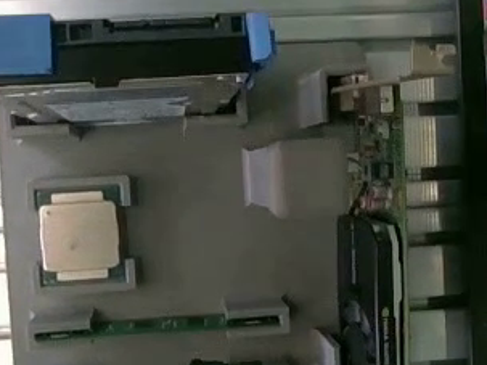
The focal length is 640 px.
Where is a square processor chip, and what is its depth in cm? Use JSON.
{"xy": [81, 237], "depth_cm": 35.4}
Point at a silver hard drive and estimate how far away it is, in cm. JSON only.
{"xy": [110, 66], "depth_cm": 22.0}
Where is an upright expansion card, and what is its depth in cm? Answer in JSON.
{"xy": [372, 293], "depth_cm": 31.0}
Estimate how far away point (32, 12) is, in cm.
37.1
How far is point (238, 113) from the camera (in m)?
0.335
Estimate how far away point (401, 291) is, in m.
0.304
